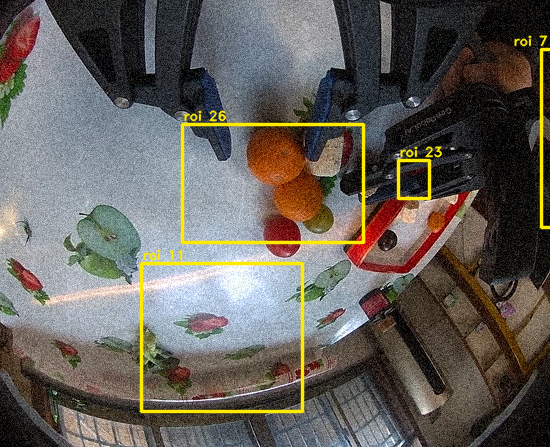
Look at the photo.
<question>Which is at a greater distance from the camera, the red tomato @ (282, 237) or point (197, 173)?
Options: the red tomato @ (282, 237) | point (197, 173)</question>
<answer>the red tomato @ (282, 237)</answer>
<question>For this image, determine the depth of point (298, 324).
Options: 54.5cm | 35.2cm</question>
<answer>35.2cm</answer>
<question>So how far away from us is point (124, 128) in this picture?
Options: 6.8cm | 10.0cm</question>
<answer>10.0cm</answer>
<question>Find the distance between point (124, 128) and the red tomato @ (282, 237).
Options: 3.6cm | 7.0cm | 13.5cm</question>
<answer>13.5cm</answer>
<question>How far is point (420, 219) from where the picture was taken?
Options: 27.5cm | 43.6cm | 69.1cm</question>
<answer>27.5cm</answer>
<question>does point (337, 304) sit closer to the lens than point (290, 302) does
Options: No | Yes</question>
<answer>No</answer>
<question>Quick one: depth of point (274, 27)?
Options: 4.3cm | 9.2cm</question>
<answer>9.2cm</answer>
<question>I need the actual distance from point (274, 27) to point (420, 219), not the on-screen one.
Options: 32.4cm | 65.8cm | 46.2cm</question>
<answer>32.4cm</answer>
